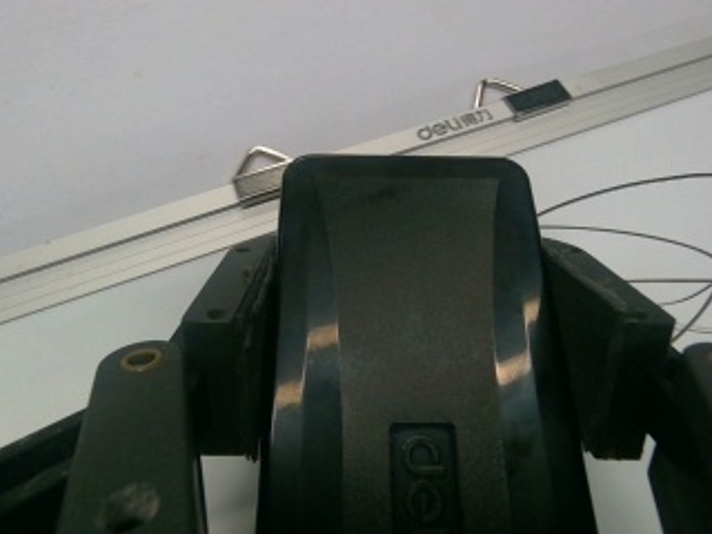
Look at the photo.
I'd like the distance from the camera to point (506, 410).
Answer: Estimated at 2.8in.
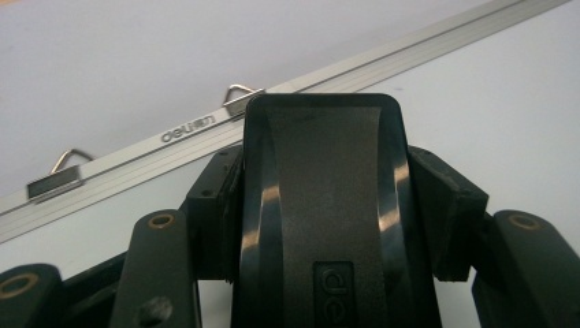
I'd like the distance from the camera to point (428, 172).
Answer: Estimated at 3.1in.
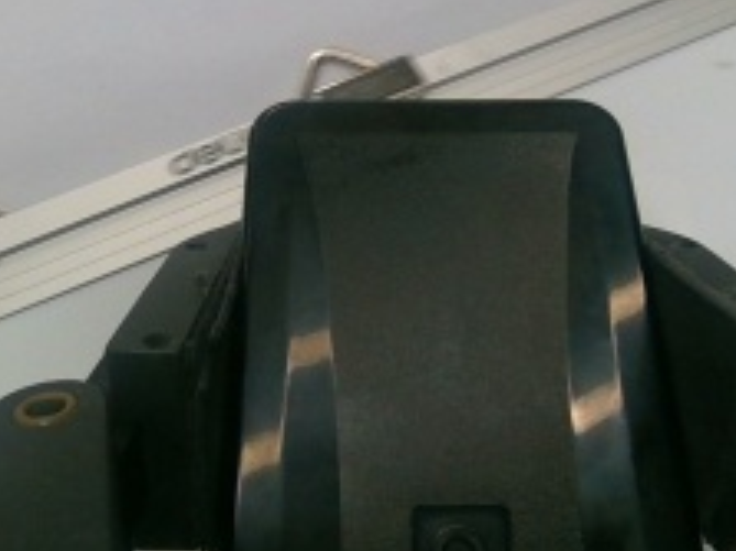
I'd like the distance from the camera to point (252, 285).
Answer: Estimated at 3.2in.
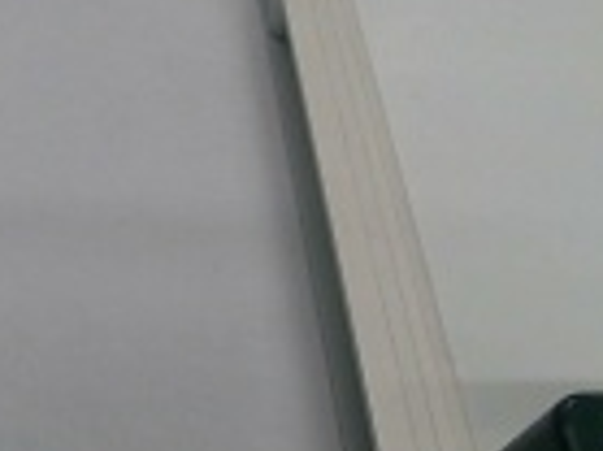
I'd like the distance from the camera to point (349, 440).
Answer: Estimated at 6.3in.
